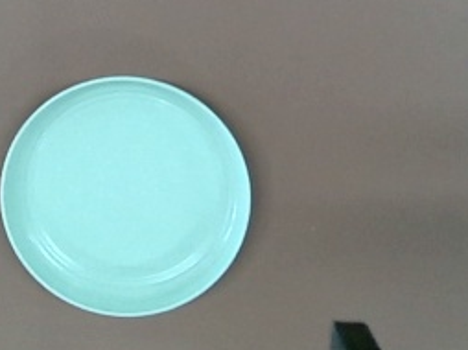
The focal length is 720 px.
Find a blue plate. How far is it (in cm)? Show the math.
Location: (126, 185)
Edge pixels: (0, 197), (249, 197)
Size in pixels = 249 − 0 = 249 px
Physical size ≈ 19.8 cm
Distance from the camera = focal length × physical size ÷ size in pixels = 720 × 19.8 ÷ 249 = 57.3 cm
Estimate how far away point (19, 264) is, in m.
0.600
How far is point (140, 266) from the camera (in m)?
0.592
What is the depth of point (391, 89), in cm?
56.8
